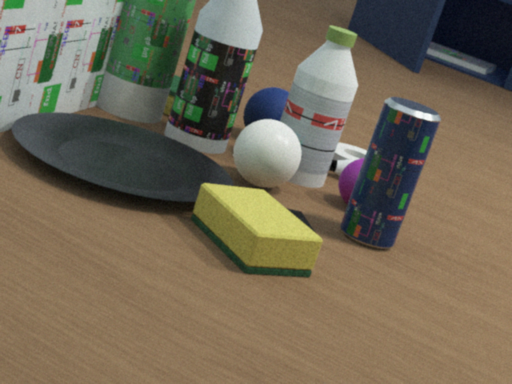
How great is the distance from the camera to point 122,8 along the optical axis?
41.76 inches

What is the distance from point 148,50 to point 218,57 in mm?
85

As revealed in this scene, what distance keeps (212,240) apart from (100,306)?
18.3cm

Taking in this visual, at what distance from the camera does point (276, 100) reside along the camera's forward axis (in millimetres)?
1126

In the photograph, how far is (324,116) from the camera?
1.028m

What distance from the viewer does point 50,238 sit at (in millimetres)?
727

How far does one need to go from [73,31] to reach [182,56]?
531mm

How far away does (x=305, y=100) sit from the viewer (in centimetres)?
102.8

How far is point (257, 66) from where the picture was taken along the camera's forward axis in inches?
63.35

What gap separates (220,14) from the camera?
101.7cm

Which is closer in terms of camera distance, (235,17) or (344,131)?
(235,17)

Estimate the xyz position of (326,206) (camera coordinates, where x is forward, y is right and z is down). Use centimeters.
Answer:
(101.1, 7.1, 1.4)

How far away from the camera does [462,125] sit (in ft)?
5.497

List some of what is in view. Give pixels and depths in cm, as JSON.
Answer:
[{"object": "bottle", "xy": [321, 105], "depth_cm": 102.4}, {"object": "plate", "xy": [118, 155], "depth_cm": 94.4}]

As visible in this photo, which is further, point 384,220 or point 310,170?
point 310,170

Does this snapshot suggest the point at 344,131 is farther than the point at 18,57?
Yes

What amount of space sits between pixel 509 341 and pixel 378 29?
4.961 ft

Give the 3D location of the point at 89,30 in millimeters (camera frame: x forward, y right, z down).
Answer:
(1006, -166, -161)
